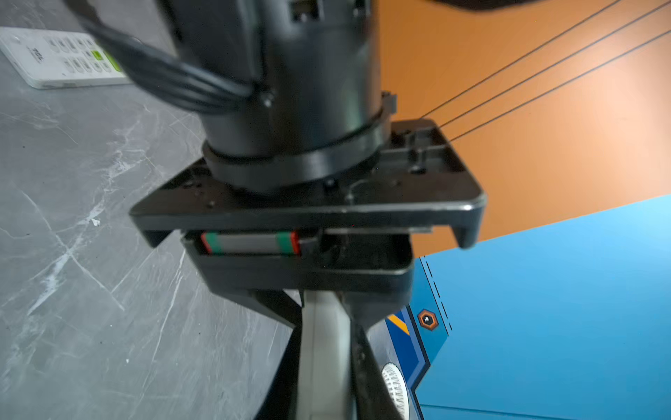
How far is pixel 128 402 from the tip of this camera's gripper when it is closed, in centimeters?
26.5

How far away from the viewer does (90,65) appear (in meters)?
0.279

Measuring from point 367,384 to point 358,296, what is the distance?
21 mm

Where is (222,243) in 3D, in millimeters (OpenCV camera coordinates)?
(-29, 10, 65)

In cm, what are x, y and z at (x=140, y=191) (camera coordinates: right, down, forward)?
(-23.0, -1.4, 28.9)

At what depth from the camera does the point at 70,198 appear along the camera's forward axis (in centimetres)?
24.1

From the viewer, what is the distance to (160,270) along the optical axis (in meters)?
0.279

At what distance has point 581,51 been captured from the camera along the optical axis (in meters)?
0.376

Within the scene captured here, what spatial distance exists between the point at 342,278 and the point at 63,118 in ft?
1.199

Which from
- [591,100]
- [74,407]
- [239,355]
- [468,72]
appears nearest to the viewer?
[74,407]

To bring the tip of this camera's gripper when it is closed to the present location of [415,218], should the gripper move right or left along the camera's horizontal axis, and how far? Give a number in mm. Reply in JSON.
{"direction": "right", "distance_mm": 21}

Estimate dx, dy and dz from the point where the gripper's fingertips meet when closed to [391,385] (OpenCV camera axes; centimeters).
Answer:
(13.1, 29.7, 38.5)

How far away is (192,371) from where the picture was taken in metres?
0.271

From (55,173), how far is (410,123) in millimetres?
341

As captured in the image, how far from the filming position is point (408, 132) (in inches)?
3.62

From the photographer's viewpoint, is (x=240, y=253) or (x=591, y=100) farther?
(x=591, y=100)

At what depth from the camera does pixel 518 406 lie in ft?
1.536

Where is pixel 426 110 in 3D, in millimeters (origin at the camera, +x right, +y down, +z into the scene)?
(216, -190, 515)

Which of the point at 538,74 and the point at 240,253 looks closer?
the point at 240,253

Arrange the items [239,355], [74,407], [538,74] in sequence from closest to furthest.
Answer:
[74,407] < [239,355] < [538,74]

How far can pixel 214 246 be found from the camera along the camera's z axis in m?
0.067

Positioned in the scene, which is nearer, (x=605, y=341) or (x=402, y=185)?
(x=402, y=185)

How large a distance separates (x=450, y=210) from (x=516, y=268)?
53.3cm

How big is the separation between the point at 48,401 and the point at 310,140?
0.312 meters

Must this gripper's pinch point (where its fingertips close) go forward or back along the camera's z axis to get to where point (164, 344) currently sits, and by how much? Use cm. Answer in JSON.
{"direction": "forward", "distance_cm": 16.5}

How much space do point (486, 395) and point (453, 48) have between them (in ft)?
2.232

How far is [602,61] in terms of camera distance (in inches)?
14.37
